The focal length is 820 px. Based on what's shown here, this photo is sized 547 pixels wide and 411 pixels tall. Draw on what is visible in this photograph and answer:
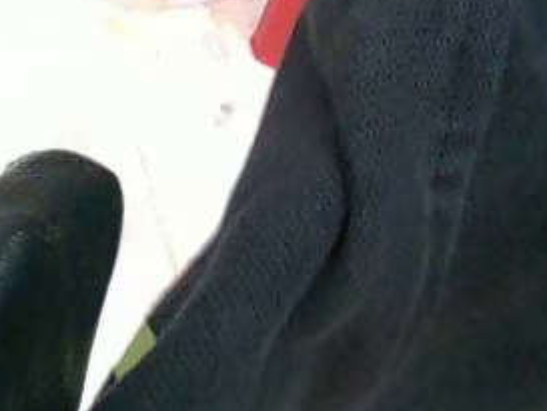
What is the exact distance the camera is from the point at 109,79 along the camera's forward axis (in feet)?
3.118

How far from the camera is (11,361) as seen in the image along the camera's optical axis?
6.9 centimetres

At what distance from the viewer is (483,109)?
102 millimetres

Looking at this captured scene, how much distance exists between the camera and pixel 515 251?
121 millimetres

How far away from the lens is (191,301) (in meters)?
0.093

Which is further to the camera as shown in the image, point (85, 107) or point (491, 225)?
point (85, 107)

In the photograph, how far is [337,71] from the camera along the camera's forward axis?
3.86 inches

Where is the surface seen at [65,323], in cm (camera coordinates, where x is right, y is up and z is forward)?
(-2.0, -1.2, 8.2)

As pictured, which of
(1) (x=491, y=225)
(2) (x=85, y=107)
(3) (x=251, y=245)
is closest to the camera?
(3) (x=251, y=245)

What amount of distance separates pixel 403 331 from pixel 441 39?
38 mm

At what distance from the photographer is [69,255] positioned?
0.271ft

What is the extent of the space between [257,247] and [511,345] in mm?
62

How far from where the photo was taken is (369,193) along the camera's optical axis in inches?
3.70

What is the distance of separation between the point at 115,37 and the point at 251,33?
0.167m

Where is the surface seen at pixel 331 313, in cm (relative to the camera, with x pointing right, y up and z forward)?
(0.7, -1.3, 9.8)

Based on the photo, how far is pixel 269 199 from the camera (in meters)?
0.094

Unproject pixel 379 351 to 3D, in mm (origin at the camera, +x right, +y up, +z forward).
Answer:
(14, -19, 107)

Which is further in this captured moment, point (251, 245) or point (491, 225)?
point (491, 225)

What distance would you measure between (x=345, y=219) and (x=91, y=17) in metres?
0.944

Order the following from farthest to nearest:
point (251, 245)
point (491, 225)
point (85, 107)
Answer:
point (85, 107) > point (491, 225) > point (251, 245)

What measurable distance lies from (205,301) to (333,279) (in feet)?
0.051

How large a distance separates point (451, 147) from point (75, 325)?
0.162 feet
